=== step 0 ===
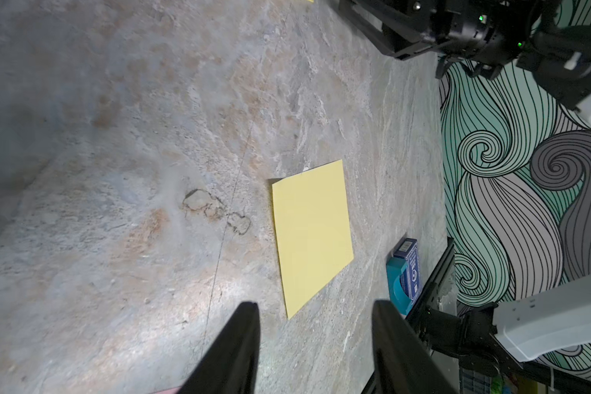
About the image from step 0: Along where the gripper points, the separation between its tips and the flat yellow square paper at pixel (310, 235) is 5.6 in.
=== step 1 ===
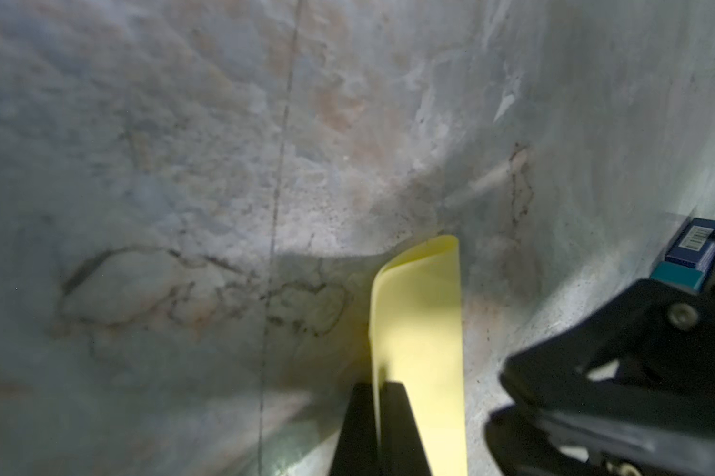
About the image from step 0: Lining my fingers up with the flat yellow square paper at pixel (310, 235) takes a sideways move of 0.2 in to the left.
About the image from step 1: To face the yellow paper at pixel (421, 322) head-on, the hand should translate 0.5 in to the right and 0.5 in up.
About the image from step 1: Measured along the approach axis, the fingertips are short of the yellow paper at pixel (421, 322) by 0.7 in.
